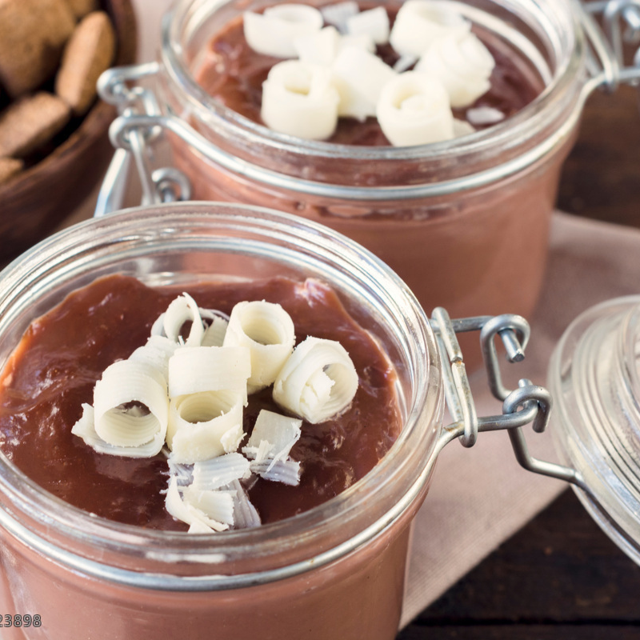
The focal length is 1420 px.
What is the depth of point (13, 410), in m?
0.246
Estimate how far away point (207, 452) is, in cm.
23.2
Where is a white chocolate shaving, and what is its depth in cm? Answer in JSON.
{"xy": [262, 338], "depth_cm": 25.1}
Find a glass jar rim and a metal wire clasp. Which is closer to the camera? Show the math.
Glass jar rim: pixel (181, 543), depth ≈ 21.5 cm
Metal wire clasp: pixel (511, 399), depth ≈ 23.8 cm
Depths: 21.5 < 23.8
Closer: glass jar rim
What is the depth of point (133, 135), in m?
0.311
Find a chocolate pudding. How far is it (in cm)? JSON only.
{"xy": [143, 480], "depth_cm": 23.4}
